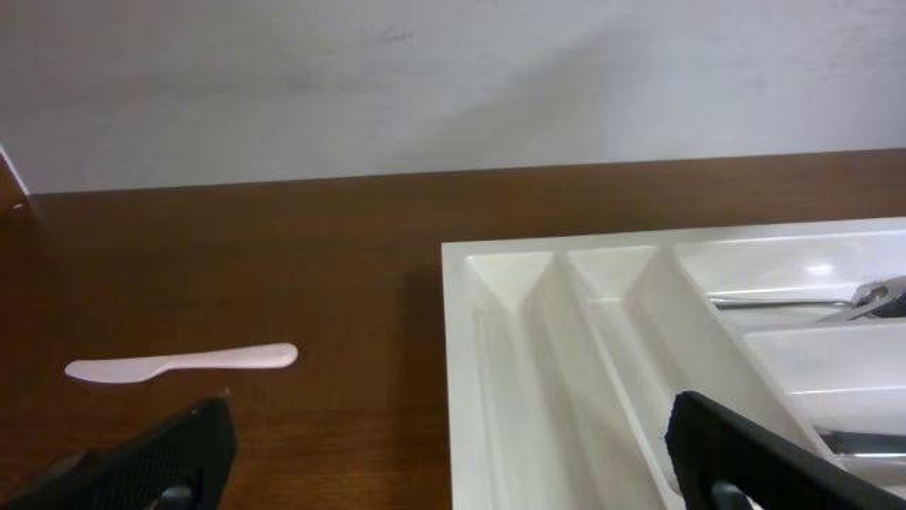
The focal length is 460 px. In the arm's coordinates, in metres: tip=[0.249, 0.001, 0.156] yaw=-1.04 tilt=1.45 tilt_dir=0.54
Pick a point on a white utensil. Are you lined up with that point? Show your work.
White utensil: at (275, 354)
Going straight down, the gripper lands: below the picture
Error right in the picture: about -0.141 m
Error up in the picture: about 0.183 m
Picture right, in the arm's axes = (cos(yaw), sin(yaw)) = (cos(-1.04), sin(-1.04)) = (0.506, -0.862)
Picture up, in the arm's axes = (-sin(yaw), cos(yaw)) = (0.862, 0.506)
Move = error right * picture right + error up * picture up = -0.141 * (0.506, -0.862) + 0.183 * (0.862, 0.506) = (0.086, 0.214) m
Target = tip + move = (0.249, 0.001) + (0.086, 0.214) = (0.335, 0.215) m
Distance to move = sqrt(0.086^2 + 0.214^2) = 0.231 m
Lined up (within 0.02 m)? 0.231 >= 0.02, so no
